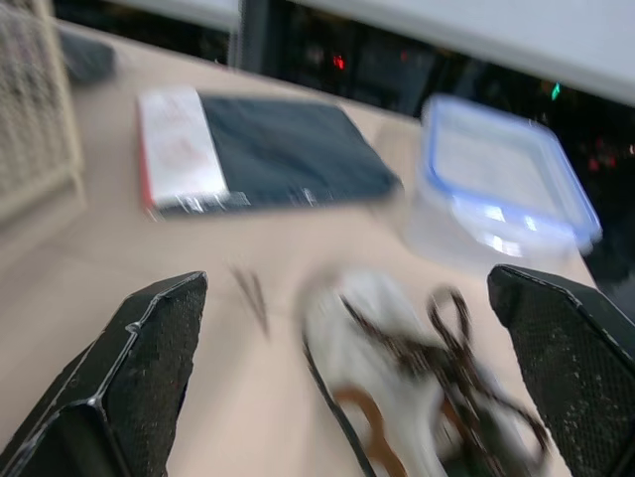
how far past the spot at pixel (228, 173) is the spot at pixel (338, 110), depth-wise About 137 millimetres further away.
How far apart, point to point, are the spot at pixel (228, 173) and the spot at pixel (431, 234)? About 173 millimetres apart.
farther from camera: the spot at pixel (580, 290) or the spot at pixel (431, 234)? The spot at pixel (431, 234) sits farther back.
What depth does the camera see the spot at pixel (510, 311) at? Estimated at 94 millimetres.
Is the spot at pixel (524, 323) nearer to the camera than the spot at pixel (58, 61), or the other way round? The nearer one is the spot at pixel (524, 323).
